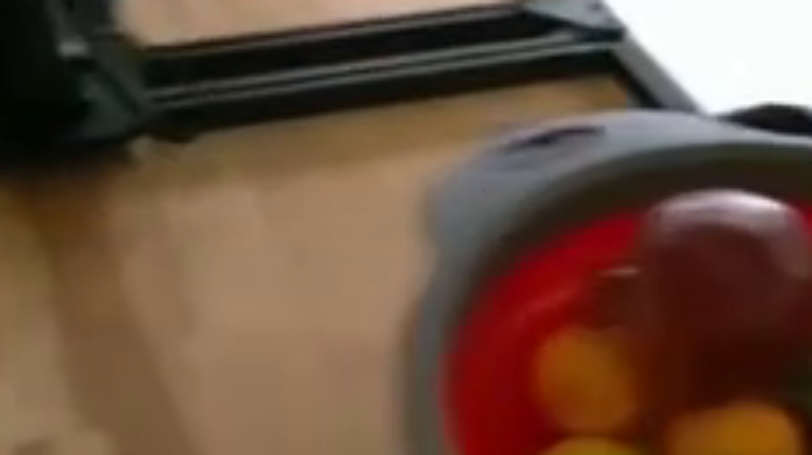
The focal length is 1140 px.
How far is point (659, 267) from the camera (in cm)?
25.5
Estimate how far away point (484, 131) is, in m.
0.690
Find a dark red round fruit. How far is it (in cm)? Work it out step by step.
Pixel: (733, 278)
Endpoints: (711, 193), (744, 397)
Size in pixels = sqrt((744 - 711)^2 + (397 - 193)^2) = 207 px
Physical size: about 4.7 cm
Distance = focal length * physical size / size in pixels = 1140 * 4.7 / 207 = 25.9 cm
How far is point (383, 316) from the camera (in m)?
0.573
